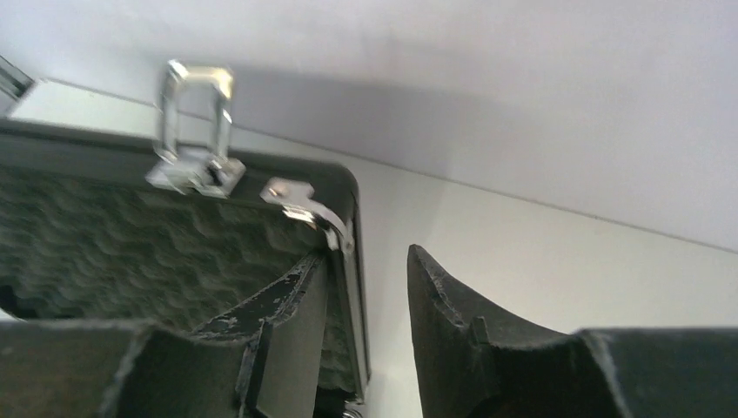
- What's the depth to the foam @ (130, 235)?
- roughly 7 in
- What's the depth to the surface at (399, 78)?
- roughly 11 in
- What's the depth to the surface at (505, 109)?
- roughly 11 in
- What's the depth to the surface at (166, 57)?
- roughly 14 in
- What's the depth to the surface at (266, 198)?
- roughly 5 in
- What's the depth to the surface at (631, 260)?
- roughly 13 in
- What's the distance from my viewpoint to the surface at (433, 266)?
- roughly 5 in
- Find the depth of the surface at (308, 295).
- roughly 4 in
